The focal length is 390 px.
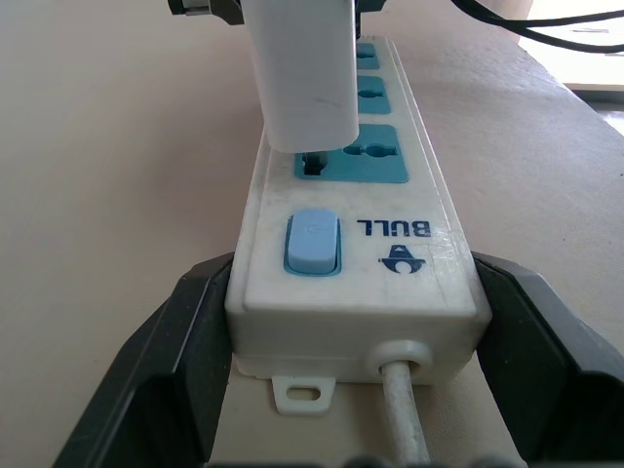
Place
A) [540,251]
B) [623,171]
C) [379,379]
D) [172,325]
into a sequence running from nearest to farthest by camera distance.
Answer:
[172,325], [379,379], [540,251], [623,171]

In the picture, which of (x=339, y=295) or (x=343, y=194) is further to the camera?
(x=343, y=194)

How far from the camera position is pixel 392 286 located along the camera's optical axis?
0.08 metres

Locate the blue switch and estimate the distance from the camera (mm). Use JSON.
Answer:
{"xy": [310, 242], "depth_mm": 87}

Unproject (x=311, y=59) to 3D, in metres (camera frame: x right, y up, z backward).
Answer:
(0.000, 0.037, -0.082)

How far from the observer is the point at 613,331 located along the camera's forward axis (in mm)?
114

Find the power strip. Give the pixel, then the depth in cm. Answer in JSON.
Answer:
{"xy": [356, 262], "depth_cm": 8.8}

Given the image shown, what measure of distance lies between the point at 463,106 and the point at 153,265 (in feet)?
0.61

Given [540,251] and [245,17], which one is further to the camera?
[540,251]

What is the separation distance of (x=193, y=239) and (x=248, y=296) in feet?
0.20

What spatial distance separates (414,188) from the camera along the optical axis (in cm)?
10.9

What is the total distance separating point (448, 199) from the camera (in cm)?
10.6

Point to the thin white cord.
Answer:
[407,418]

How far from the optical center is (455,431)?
0.302ft

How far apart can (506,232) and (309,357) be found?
96 mm

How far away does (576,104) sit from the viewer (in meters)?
0.23

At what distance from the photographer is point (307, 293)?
0.267 ft

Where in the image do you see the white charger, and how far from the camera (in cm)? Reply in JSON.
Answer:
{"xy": [304, 73], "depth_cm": 8.4}

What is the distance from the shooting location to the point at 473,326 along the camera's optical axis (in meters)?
0.08

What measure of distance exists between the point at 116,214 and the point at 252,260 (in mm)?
80

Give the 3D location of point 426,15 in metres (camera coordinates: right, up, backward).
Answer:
(0.102, 0.196, -0.338)
